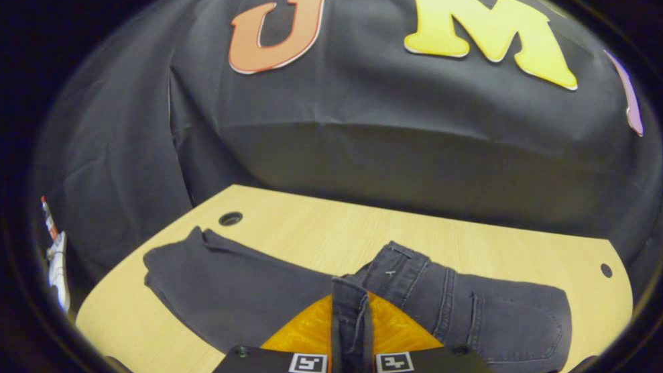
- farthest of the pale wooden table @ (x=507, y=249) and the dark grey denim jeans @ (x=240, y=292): the pale wooden table
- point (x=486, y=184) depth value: 13.7 inches
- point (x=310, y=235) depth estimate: 14.6 inches
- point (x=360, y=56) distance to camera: 13.8 inches
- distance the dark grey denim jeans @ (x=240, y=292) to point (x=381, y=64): 18.9 inches
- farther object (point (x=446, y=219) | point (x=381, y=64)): point (x=446, y=219)
